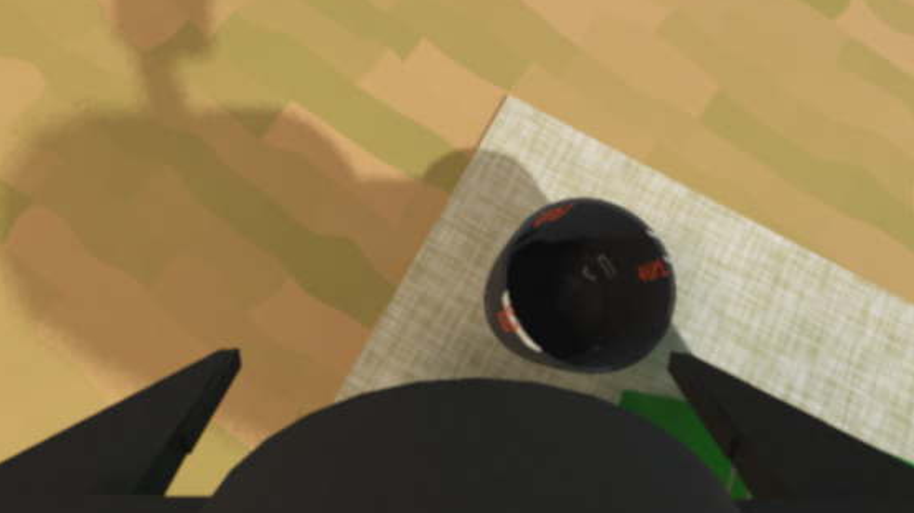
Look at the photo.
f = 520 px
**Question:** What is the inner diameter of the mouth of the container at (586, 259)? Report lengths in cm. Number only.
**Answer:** 5.0

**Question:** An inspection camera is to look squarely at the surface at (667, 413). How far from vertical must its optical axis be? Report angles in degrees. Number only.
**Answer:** 90

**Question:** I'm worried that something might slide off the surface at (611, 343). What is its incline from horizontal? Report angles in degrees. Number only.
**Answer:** 88

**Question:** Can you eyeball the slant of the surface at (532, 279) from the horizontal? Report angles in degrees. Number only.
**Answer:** 0

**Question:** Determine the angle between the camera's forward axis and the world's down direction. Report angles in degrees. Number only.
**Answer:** 11

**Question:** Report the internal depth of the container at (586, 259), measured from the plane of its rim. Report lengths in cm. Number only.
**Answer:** 5.7

